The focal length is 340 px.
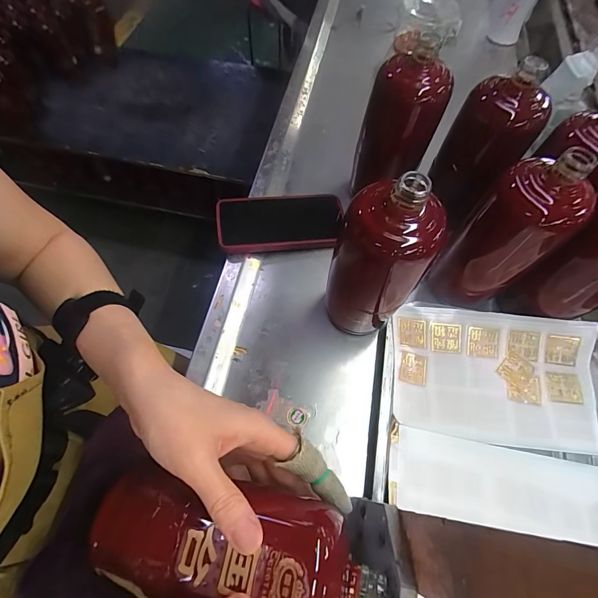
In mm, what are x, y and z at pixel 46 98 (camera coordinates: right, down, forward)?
(-894, -707, 1220)

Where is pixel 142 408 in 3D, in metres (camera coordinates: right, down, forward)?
(-0.097, 0.069, 0.208)

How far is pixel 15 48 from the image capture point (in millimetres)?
1239

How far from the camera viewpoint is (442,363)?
1.258 ft

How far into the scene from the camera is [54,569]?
0.801ft

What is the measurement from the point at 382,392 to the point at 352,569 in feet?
0.557

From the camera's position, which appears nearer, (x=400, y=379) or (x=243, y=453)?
(x=243, y=453)

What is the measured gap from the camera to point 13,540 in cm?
29.5

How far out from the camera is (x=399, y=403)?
356 mm

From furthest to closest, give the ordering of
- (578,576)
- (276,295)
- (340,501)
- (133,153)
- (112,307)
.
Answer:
(133,153)
(276,295)
(112,307)
(340,501)
(578,576)

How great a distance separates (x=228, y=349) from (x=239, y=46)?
219.8 cm

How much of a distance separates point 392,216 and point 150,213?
47.61 inches

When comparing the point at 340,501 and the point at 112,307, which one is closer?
the point at 340,501

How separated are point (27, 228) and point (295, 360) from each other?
0.279 meters

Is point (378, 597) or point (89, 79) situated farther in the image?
point (89, 79)

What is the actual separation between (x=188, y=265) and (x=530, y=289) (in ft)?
3.687

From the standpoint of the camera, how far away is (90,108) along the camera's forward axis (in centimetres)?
122.9

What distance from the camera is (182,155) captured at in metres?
1.090

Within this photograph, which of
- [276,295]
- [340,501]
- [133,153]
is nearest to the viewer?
[340,501]

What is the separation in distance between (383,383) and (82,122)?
1349 millimetres

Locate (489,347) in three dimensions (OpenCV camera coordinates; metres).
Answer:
(0.210, 0.055, 0.388)

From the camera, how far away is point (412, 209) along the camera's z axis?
258 millimetres

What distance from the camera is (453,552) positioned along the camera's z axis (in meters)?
0.163
